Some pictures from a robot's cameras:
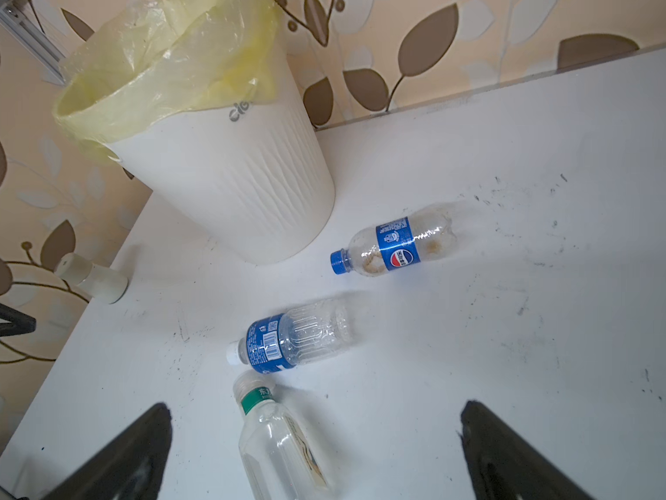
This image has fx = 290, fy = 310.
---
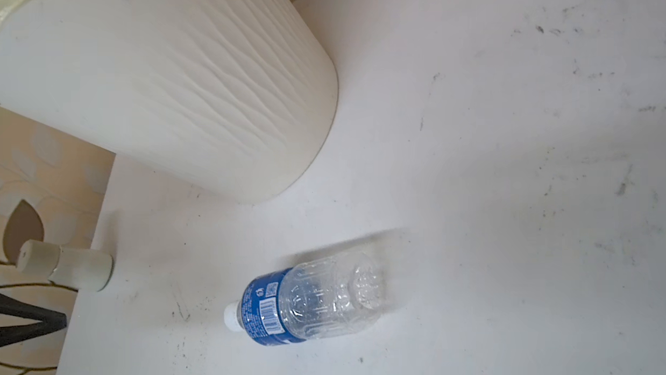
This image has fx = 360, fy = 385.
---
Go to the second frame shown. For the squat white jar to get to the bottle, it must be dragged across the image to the right.
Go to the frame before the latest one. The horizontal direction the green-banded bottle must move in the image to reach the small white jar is left.
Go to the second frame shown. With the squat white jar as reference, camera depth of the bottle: closer.
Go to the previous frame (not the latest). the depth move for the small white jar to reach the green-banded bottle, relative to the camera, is closer
